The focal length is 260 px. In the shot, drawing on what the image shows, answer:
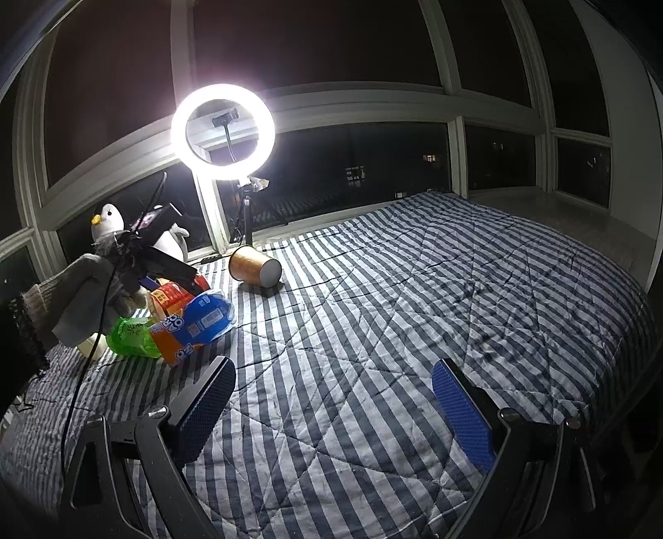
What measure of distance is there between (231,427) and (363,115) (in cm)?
83.9

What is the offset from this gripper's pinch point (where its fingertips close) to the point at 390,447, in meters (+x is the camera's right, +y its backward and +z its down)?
(0.046, -0.050, 0.097)

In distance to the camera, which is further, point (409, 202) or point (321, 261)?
point (409, 202)

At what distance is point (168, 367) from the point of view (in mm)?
298

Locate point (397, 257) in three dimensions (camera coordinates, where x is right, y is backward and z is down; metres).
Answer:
(0.124, -0.477, -0.057)

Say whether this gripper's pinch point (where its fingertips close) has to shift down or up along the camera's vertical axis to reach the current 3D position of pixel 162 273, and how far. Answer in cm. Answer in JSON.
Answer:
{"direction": "up", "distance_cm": 5.5}

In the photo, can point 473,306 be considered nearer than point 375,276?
Yes

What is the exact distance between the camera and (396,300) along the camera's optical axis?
0.361 m

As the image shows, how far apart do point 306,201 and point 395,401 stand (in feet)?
2.323

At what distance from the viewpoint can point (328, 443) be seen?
193mm

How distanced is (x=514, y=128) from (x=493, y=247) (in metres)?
0.959

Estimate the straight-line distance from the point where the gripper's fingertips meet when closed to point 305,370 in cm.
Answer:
15.8

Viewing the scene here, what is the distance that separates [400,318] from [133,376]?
40.6cm

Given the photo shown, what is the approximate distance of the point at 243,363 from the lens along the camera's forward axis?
295 mm

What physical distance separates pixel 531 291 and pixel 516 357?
0.149 m

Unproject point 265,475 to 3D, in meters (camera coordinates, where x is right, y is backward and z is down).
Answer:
(-0.057, -0.167, 0.159)

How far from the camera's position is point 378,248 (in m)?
0.526

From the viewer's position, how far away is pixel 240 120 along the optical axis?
54.4 cm

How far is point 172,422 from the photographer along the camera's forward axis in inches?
2.55

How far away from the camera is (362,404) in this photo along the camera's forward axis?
0.224m

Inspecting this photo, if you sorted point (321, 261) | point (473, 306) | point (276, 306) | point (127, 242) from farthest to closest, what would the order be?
1. point (321, 261)
2. point (276, 306)
3. point (473, 306)
4. point (127, 242)

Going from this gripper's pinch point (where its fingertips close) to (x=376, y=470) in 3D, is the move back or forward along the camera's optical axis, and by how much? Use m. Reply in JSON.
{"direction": "forward", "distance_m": 0.034}

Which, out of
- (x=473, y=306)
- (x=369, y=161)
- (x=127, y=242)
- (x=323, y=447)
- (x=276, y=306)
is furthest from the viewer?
(x=369, y=161)

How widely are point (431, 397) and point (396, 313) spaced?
5.55 inches

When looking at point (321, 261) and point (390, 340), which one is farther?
point (321, 261)

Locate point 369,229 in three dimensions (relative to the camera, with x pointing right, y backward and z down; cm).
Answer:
(9.1, -62.7, -14.5)

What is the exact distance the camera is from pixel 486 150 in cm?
84.6
